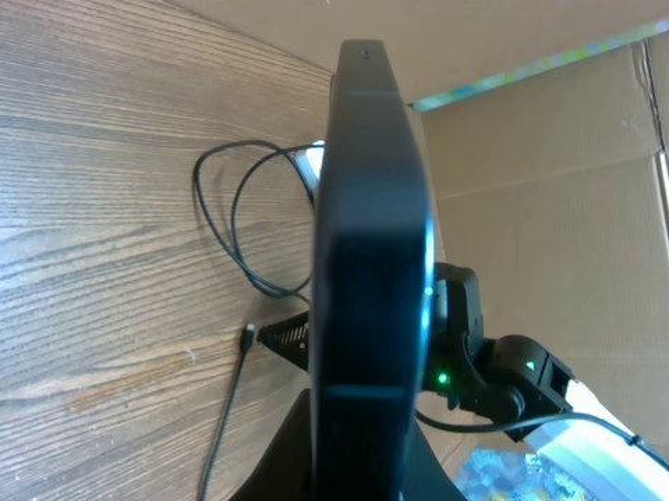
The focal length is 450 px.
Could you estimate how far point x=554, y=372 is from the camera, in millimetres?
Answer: Depth: 412 millimetres.
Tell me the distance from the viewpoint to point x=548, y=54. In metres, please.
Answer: That's 0.886 metres.
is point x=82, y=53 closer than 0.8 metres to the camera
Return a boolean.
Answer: true
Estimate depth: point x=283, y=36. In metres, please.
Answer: I'd estimate 0.633 metres.
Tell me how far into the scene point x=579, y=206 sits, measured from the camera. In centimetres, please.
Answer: 92.5 centimetres, roughly.
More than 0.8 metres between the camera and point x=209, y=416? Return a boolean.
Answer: false
